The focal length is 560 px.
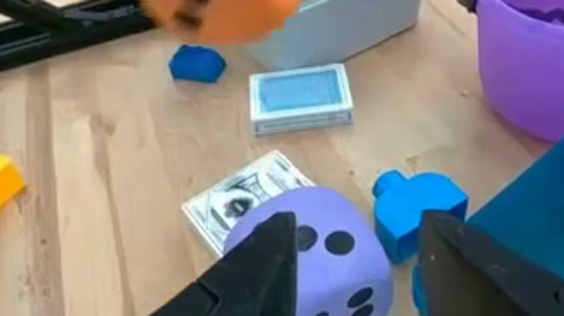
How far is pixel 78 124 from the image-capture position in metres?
0.541

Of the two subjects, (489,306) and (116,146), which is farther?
(116,146)

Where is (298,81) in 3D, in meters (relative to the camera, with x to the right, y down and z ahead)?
(0.016, -0.072, 0.515)

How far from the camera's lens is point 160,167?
486 mm

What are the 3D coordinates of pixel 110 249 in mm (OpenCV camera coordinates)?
(-130, 70, 430)

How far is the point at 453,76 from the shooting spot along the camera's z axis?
52.2cm

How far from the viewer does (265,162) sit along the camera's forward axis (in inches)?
17.77

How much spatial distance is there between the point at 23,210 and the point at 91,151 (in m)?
0.077

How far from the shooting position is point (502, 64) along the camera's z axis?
1.337ft

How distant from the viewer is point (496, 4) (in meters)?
0.373

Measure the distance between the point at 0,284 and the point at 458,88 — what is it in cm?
41.5

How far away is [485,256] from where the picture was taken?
0.268 ft

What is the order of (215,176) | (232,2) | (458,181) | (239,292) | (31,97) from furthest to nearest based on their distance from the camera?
(31,97) > (215,176) > (458,181) > (232,2) > (239,292)

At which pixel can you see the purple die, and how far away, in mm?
[325,275], 302 mm

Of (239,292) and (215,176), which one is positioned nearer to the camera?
(239,292)

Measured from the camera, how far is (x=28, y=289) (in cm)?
41.5

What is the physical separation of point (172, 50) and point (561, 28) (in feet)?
1.316

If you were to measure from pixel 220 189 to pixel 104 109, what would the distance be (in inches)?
7.41
